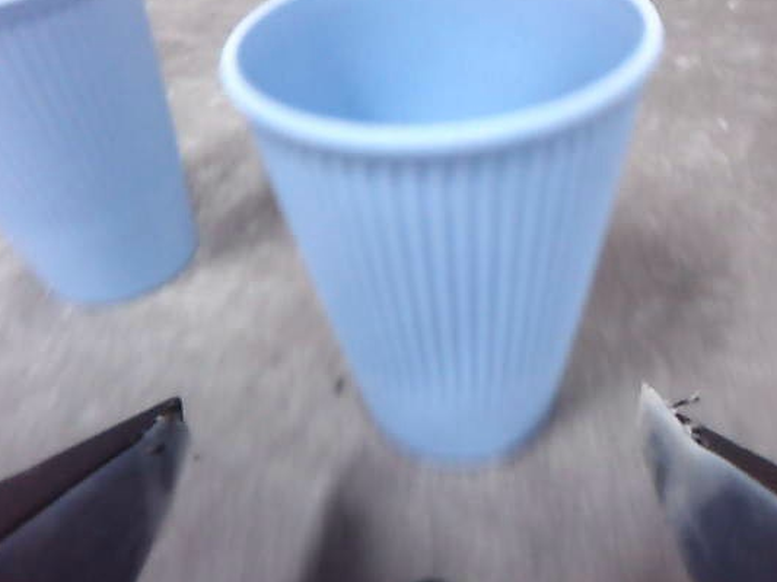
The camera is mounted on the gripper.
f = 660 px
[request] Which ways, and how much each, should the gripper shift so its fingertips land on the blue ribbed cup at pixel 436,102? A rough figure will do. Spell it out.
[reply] Right zero centimetres, up six centimetres and forward seven centimetres.
